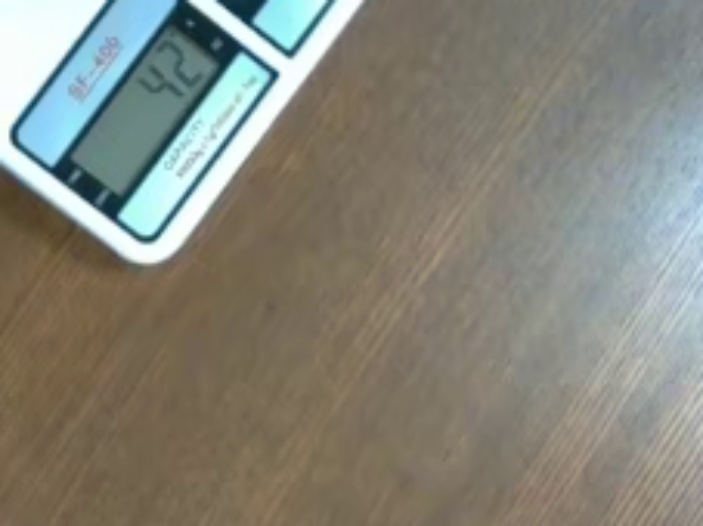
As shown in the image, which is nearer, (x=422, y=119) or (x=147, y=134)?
(x=147, y=134)

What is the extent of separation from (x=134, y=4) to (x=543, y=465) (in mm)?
196

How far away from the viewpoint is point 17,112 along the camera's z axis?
0.970 ft

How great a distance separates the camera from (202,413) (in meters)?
0.320

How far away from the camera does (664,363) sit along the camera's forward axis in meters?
0.356

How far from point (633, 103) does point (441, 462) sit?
13.4 cm

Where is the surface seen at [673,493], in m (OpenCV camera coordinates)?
(0.102, 0.076, 0.352)

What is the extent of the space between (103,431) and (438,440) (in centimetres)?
10.8

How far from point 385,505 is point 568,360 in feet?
0.250

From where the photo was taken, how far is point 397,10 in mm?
349

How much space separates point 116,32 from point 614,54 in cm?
16.5

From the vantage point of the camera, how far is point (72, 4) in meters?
0.302

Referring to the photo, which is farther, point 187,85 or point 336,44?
point 336,44

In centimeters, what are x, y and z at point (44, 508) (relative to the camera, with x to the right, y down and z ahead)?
(-9.7, 7.8, 30.5)

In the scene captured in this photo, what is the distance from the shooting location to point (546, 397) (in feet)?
1.135

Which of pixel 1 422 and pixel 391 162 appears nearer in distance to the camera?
pixel 1 422

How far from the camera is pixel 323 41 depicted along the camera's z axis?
1.075 ft

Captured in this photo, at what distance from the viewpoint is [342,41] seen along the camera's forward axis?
13.52 inches

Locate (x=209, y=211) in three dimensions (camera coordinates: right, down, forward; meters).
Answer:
(-0.047, -0.017, 0.328)

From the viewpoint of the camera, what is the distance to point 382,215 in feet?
1.117

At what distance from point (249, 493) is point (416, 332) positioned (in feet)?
0.247
